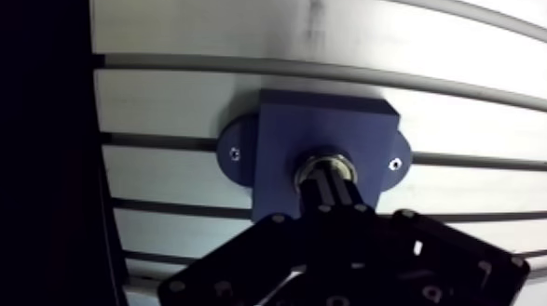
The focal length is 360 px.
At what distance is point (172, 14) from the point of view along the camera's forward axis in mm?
176

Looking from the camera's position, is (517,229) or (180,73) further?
(517,229)

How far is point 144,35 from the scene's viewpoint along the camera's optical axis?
0.180m

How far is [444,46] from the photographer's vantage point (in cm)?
18.8

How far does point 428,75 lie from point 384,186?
2.92 inches

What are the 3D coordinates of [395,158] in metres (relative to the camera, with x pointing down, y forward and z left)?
(0.004, 0.212, -0.075)

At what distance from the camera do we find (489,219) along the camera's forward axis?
0.256m

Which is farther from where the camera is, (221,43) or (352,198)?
(221,43)

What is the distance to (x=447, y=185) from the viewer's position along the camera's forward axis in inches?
9.23

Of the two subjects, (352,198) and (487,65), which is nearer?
(352,198)

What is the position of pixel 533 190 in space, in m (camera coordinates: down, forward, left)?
(0.032, 0.243, -0.220)

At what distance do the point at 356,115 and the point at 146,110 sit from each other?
0.119m

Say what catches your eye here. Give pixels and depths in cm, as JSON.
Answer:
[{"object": "metal bearing", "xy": [328, 165], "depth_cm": 18.1}, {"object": "dark blue housing", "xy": [275, 148], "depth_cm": 18.9}]

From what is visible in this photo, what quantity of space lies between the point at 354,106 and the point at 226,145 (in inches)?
2.94

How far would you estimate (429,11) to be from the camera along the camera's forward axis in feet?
0.584

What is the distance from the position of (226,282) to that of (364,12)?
0.152m

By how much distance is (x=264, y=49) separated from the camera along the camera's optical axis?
18.7 cm

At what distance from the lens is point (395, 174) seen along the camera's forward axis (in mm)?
215
